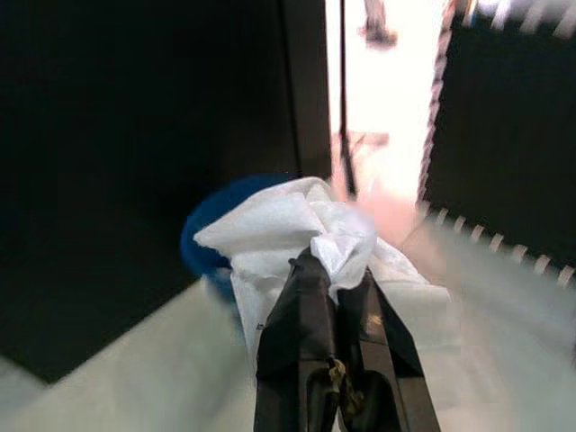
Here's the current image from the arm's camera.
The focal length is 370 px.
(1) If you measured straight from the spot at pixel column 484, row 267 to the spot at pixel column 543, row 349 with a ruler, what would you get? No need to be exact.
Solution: 21 cm.
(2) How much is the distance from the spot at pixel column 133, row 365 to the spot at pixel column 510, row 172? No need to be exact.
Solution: 95 cm.
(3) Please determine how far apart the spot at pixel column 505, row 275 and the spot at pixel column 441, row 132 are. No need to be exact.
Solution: 38 cm.
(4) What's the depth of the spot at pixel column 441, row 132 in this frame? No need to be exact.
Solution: 88 cm.
